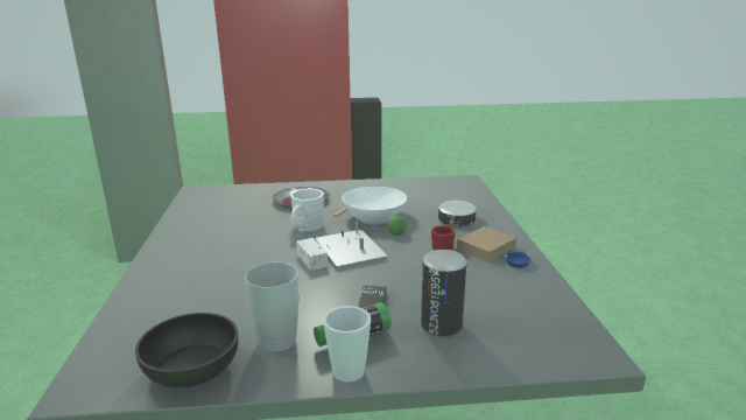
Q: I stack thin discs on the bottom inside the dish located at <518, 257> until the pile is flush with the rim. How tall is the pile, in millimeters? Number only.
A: 10
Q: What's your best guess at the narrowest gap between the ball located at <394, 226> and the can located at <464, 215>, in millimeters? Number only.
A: 96
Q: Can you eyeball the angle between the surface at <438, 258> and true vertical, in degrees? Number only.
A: 90
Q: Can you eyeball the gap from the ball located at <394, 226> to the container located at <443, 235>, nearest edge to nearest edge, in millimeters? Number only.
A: 69
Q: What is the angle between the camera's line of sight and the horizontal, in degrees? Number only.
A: 22
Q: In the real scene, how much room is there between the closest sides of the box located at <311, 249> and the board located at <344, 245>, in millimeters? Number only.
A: 10
